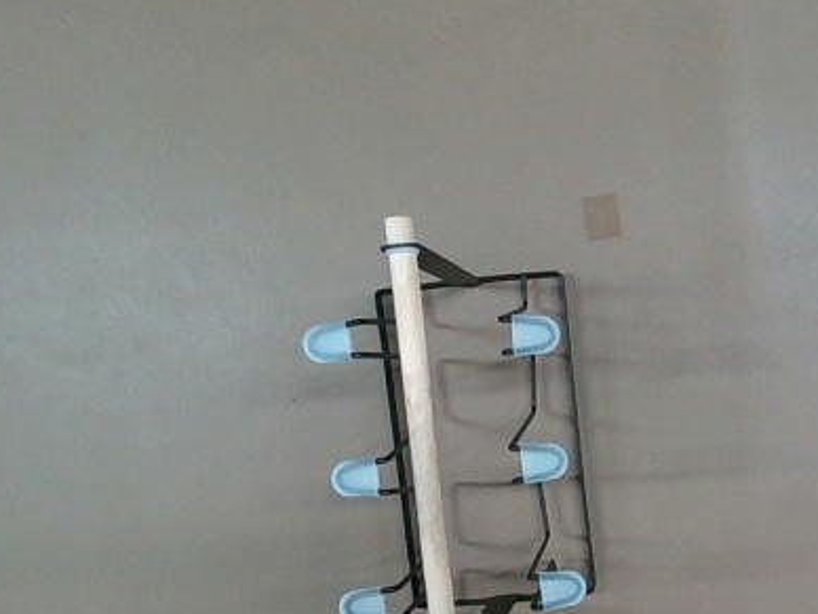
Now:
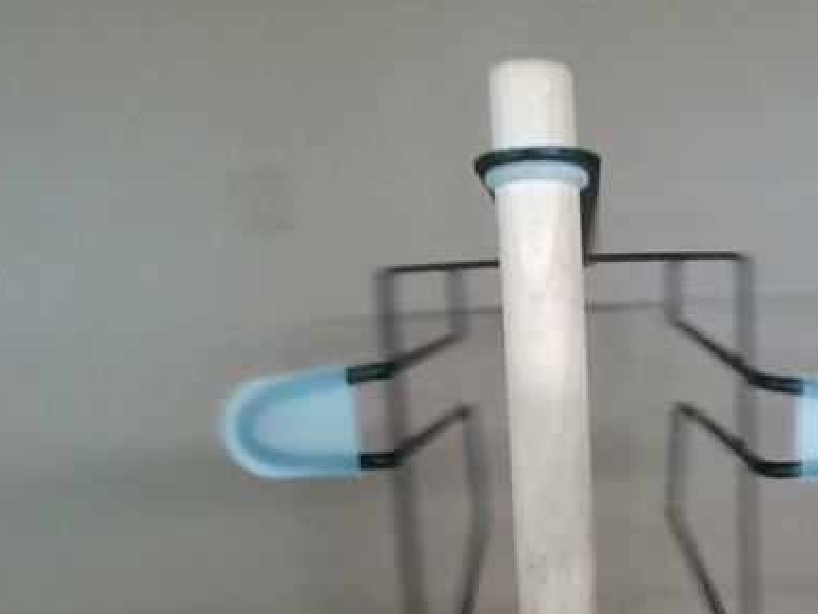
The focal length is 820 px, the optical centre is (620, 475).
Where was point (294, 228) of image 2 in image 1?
[625, 236]
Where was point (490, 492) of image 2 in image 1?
[758, 418]
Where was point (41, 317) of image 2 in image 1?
[456, 303]
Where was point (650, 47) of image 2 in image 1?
out of view
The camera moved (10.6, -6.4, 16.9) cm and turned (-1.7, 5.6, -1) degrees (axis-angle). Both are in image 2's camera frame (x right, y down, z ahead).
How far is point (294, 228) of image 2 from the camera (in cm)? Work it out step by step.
In image 1: (625, 236)
Lens distortion: small
Corrected for the turn = (625, 236) rotated by (1.7, -5.6, 1) degrees = (549, 208)
Parallax in x = 549 - 294 = 255 px
Pixels from centre = 549 - 620 = -71 px
Depth = (focal length * move right - pixels from centre * move ahead) / parallax = (820 * 10.6 - (-71) * 16.9) / 255 = (8692 - (-1199.9)) / 255 = 9891.9 / 255 = 38.8 cm
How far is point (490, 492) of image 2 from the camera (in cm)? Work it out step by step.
In image 1: (758, 418)
Lens distortion: small
Corrected for the turn = (758, 418) rotated by (1.7, -5.6, 1) degrees = (678, 396)
Parallax in x = 678 - 490 = 188 px
Pixels from centre = 678 - 620 = 58 px
Depth = (focal length * move right - pixels from centre * move ahead) / parallax = (820 * 10.6 - 58 * 16.9) / 188 = (8692 - 980.2) / 188 = 7711.8 / 188 = 41.0 cm
